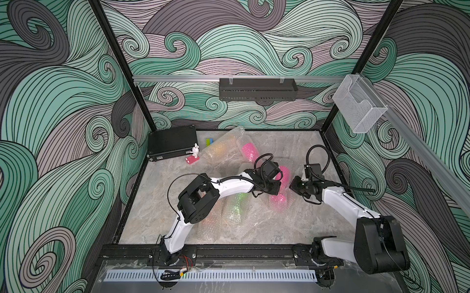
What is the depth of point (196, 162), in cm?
106.4
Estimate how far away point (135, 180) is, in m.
1.042
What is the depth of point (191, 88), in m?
1.036
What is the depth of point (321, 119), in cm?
121.5
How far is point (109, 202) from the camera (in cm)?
82.0
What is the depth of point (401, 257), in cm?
41.1
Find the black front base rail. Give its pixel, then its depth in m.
(302, 252), 0.747 m
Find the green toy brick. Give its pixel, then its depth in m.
(208, 141), 1.164 m
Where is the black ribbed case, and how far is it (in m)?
(181, 139), 1.196 m
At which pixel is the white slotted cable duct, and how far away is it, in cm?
(306, 275), 70.8 cm
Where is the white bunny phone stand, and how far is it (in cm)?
(195, 150), 102.9 cm
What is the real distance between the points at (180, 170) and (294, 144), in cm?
73.5
